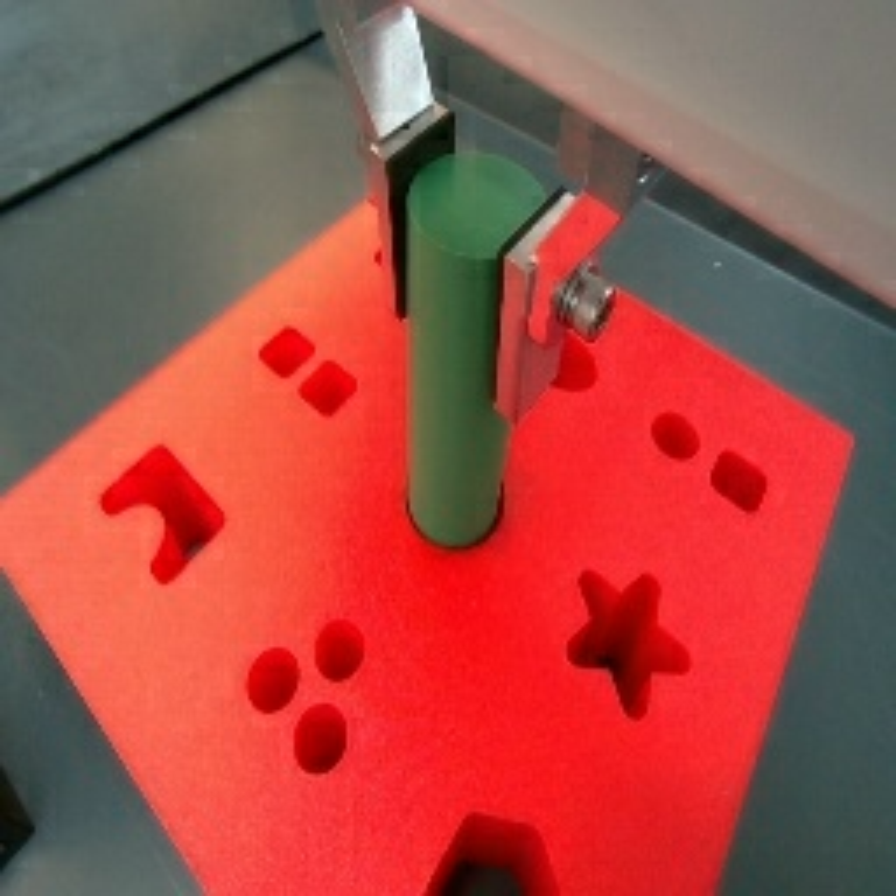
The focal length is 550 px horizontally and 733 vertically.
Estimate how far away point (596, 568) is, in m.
0.180
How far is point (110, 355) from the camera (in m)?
0.298
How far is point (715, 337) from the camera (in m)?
0.309
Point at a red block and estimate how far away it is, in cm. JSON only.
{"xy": [313, 694], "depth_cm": 15.7}
